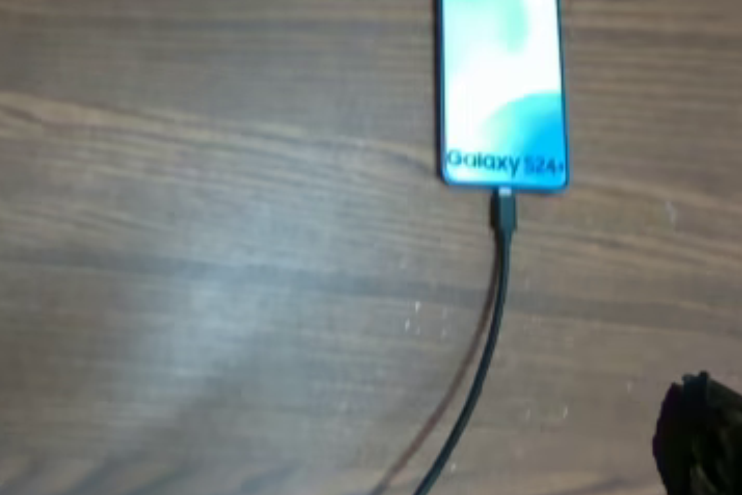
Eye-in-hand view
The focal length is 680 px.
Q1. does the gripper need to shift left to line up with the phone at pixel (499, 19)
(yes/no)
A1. no

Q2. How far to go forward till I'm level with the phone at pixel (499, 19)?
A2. 30.8 cm from the fingertips.

